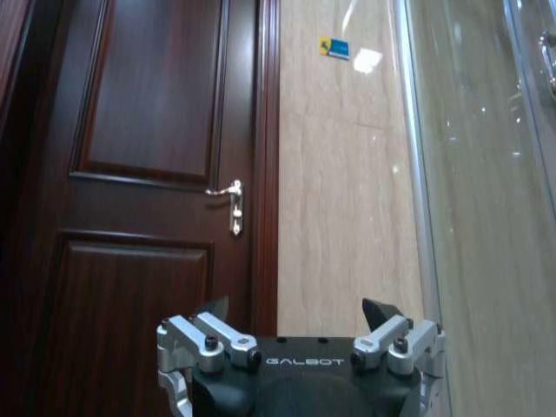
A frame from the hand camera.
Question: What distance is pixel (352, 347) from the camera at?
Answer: About 0.131 m.

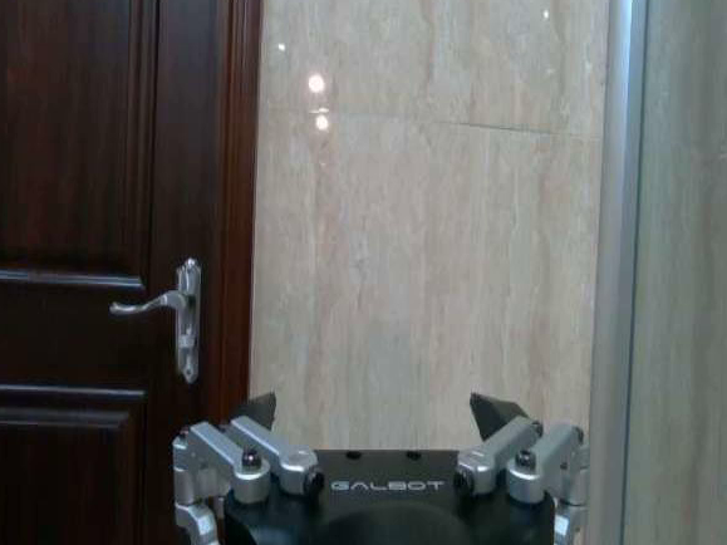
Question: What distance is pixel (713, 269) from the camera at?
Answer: About 0.641 m.

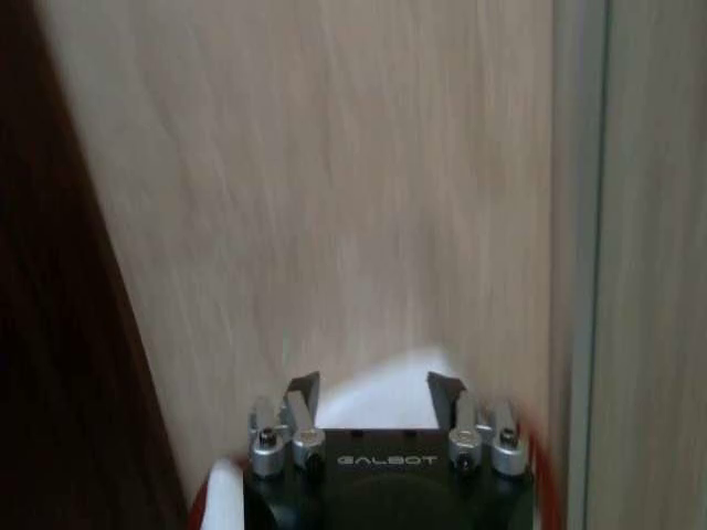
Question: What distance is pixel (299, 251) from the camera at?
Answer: About 0.428 m.

